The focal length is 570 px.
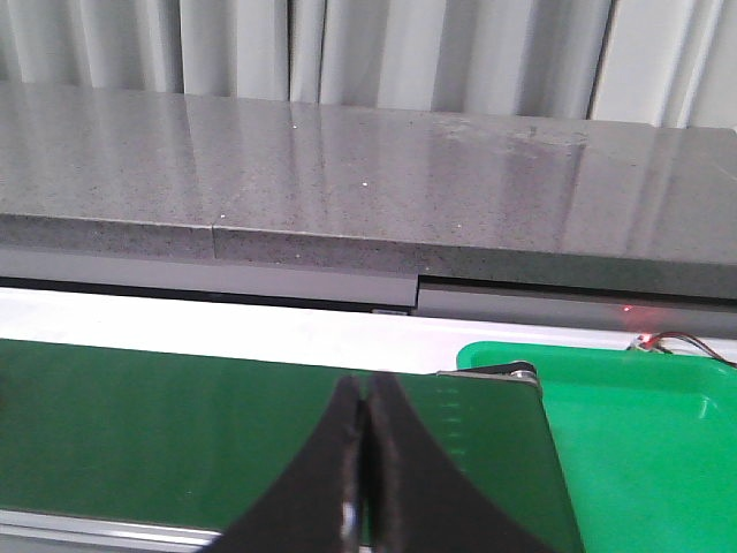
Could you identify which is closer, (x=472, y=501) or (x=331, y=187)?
(x=472, y=501)

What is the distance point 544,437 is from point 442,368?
178mm

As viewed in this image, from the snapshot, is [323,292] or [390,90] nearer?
[323,292]

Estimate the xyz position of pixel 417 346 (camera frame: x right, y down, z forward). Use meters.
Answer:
(0.054, 0.085, 0.583)

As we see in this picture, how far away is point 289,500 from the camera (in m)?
0.069

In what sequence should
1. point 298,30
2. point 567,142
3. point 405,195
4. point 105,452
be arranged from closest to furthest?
point 105,452
point 405,195
point 567,142
point 298,30

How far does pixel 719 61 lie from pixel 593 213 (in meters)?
0.596

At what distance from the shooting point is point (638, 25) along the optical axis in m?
1.018

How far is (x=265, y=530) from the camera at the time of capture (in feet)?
0.206

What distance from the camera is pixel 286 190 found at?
70.4cm

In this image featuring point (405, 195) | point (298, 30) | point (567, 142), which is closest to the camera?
point (405, 195)

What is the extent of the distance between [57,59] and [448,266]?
0.979 metres

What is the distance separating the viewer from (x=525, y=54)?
1.058m

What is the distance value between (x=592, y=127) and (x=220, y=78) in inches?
28.55

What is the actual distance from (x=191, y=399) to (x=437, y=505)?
364 mm

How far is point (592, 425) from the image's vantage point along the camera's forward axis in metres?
0.491

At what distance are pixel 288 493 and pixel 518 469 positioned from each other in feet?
1.057

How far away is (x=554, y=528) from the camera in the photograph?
321 mm

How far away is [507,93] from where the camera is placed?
3.609ft

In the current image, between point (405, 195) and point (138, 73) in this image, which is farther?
point (138, 73)

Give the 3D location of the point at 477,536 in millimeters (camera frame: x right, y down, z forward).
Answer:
(12, 29, 62)

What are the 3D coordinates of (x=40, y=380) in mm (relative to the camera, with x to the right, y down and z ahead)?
(-233, 85, 412)

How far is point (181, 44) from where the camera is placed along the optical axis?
111.0 cm
